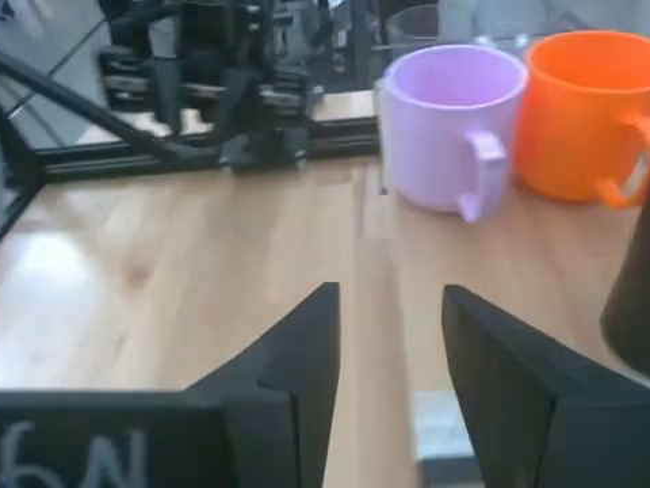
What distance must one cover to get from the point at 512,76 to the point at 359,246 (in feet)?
0.877

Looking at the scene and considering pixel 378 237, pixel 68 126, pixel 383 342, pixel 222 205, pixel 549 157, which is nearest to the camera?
pixel 549 157

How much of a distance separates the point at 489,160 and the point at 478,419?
0.174 metres

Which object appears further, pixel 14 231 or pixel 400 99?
pixel 14 231

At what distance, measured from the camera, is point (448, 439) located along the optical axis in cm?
19.8

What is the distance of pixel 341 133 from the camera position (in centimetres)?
64.1

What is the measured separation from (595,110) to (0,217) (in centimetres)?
70.9

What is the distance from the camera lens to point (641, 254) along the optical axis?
18.2 centimetres

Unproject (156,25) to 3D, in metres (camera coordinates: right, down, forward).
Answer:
(-0.142, -0.185, 0.376)

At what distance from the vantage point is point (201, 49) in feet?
1.275

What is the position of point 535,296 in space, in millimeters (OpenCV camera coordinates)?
(120, 30, 243)

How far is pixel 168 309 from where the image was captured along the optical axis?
47.3cm

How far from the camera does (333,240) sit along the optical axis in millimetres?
511

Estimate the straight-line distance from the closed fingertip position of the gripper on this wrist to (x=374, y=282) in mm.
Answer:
354

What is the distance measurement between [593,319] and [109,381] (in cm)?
40.7

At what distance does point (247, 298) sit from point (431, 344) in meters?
0.273

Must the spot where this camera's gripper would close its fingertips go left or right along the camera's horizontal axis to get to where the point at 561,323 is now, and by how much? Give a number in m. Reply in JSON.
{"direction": "right", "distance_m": 0.111}

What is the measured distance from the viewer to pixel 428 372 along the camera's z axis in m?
0.222

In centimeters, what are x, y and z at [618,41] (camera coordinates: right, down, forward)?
(19.0, -13.1, 27.2)

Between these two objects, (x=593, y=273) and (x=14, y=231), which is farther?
(x=14, y=231)

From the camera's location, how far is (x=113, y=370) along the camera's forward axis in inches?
16.89

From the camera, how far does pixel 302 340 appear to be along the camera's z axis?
0.076 metres

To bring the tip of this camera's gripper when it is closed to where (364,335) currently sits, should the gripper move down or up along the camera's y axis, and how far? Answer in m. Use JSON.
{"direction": "down", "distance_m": 0.068}

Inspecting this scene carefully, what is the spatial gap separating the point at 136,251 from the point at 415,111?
1.365 ft

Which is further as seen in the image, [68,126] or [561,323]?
[68,126]

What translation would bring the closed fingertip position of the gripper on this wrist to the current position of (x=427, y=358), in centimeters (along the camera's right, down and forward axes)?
(3.7, 4.1, 11.9)

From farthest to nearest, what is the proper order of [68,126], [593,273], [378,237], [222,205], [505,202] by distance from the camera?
[68,126], [222,205], [378,237], [505,202], [593,273]
